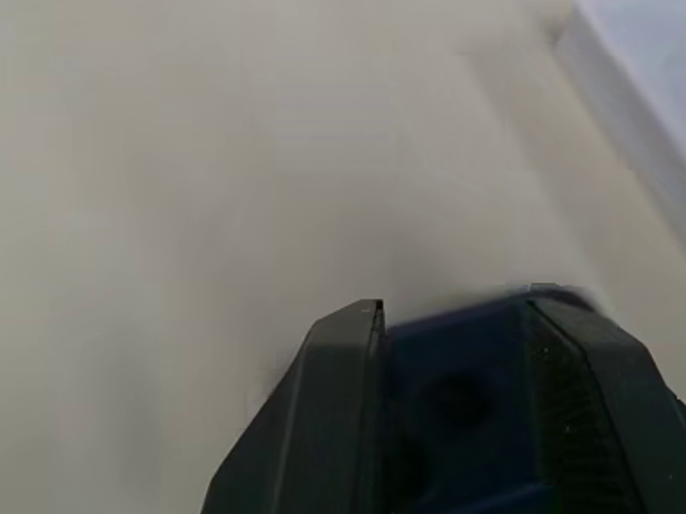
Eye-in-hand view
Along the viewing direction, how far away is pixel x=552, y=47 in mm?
227 millimetres
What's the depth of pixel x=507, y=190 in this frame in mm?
193 millimetres
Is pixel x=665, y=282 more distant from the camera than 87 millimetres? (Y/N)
Y
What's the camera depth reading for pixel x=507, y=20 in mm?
233 millimetres
